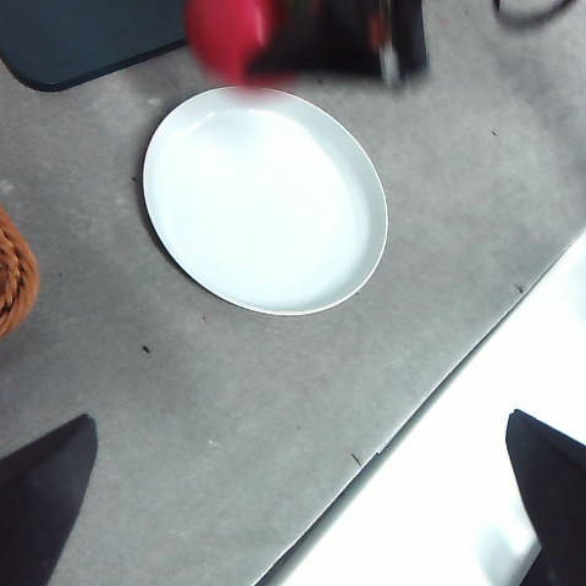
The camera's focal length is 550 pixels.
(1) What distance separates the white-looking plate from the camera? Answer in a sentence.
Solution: The z-distance from the camera to the white-looking plate is 422 millimetres.
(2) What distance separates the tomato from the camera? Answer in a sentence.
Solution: The z-distance from the camera to the tomato is 285 millimetres.
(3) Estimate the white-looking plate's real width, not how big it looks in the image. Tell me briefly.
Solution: The white-looking plate is approximately 191 millimetres in width.
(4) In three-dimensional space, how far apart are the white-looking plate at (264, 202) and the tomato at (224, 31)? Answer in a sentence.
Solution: The straight-line distance between the white-looking plate and the tomato is 152 millimetres.
